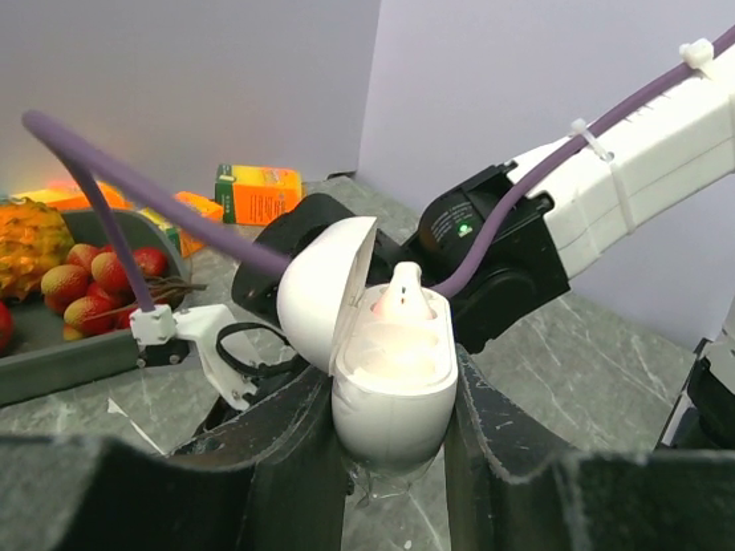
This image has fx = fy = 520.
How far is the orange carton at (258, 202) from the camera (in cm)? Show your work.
Physical size ≈ 8.9 cm
Endpoints: (257, 225), (261, 168)
Apparent size = √((261 - 257)² + (225 - 168)²) = 57 px
Depth = focal length × physical size / apparent size = 520 × 8.9 / 57 = 81.2 cm
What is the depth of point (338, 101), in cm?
95.3
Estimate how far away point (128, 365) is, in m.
0.51
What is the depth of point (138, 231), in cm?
62.9
